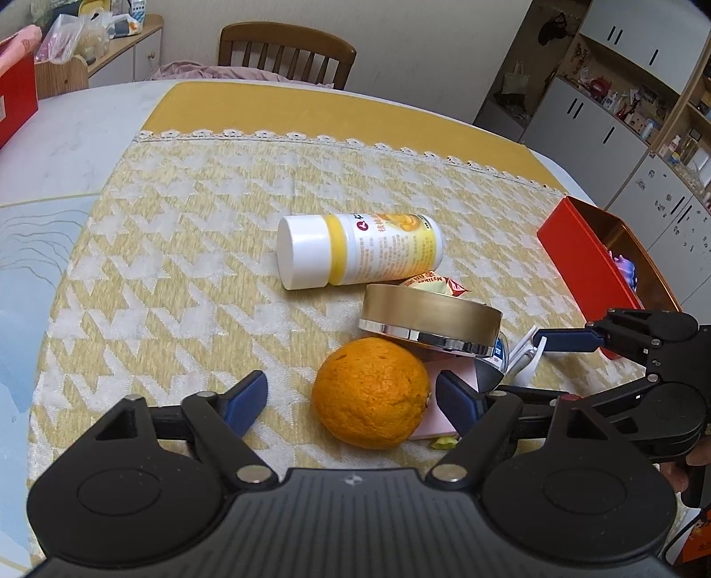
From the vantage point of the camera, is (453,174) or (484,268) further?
(453,174)

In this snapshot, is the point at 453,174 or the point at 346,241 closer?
the point at 346,241

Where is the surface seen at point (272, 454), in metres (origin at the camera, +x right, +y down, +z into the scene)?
(-0.039, 0.077, 0.147)

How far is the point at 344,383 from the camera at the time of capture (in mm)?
134

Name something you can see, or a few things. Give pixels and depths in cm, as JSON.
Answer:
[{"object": "round gold tin", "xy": [429, 318], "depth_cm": 14.3}, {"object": "yellow-and-white checked cloth", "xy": [187, 249], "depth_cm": 20.6}, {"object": "white-and-yellow bottle", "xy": [358, 254], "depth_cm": 19.4}, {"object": "wooden chair", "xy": [287, 56], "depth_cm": 85.3}]

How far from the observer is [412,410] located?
5.34 inches

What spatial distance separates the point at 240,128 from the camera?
0.32 metres

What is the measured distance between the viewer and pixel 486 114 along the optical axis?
2620 millimetres

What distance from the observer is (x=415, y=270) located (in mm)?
219

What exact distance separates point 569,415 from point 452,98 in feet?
4.70

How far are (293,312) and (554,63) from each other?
3243 mm

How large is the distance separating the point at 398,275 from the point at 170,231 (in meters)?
0.17

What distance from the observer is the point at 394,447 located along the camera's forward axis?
0.17 meters

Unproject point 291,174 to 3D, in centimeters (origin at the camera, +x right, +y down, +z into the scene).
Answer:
(-5.5, -11.1, 28.4)

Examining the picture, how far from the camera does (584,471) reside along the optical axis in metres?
0.05

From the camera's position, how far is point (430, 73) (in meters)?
1.06

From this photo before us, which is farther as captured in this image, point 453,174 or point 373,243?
point 453,174

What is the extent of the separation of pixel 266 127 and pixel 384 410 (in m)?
0.33
